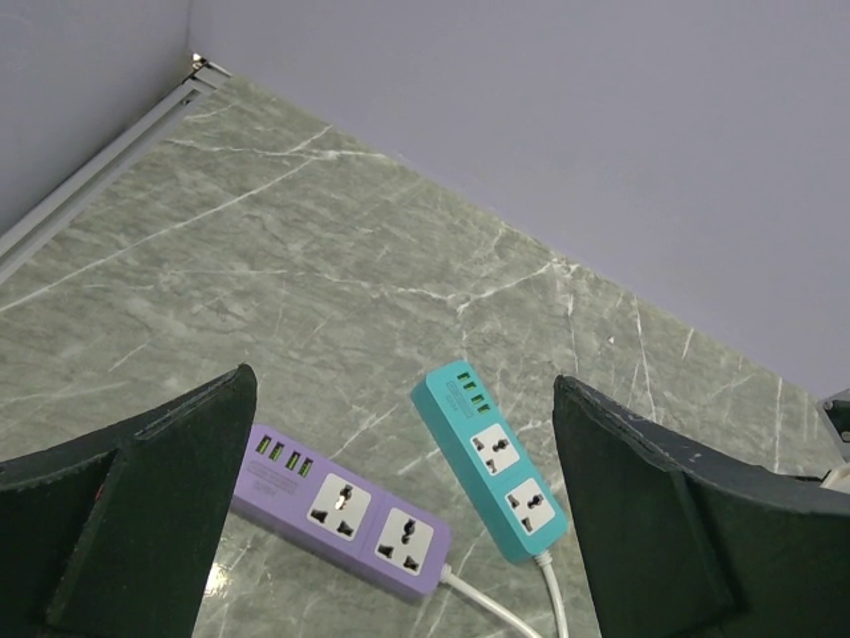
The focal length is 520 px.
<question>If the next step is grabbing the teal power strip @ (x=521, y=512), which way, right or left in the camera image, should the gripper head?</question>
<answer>Right.</answer>
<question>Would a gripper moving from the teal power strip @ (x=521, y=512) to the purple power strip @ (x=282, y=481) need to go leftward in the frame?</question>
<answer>Yes.</answer>
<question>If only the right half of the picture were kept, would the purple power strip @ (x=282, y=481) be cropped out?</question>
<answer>Yes.</answer>
